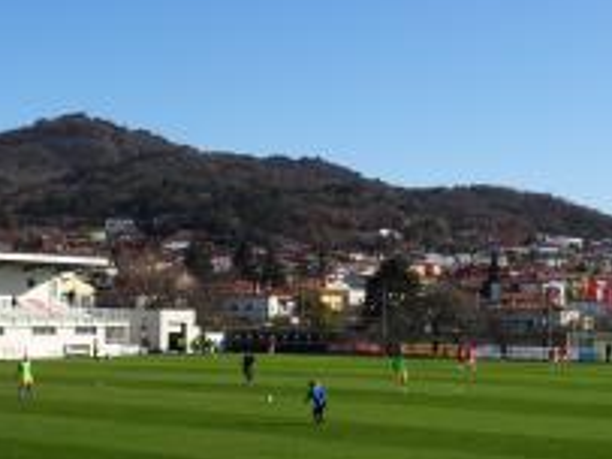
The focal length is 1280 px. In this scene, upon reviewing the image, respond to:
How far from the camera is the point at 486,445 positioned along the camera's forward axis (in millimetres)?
33379

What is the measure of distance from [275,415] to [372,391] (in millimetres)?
12616

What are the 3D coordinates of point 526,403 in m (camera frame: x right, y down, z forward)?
(7.97, 6.38, 47.87)

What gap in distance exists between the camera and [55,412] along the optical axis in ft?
134

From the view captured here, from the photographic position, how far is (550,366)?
256 feet

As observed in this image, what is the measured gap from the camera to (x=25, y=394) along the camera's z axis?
48544mm

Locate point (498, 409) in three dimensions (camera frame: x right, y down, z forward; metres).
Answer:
(6.57, 6.20, 44.84)

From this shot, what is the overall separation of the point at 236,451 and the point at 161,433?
4.52m

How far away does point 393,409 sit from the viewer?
44055mm

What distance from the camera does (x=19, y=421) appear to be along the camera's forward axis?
37.7 metres

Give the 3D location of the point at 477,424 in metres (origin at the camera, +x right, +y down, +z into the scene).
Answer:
(5.11, 5.86, 39.07)

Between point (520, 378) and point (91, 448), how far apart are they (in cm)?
3648

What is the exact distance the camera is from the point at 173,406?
4417 cm

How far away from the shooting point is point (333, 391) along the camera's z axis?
5323 centimetres

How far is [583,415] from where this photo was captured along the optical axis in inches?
1695
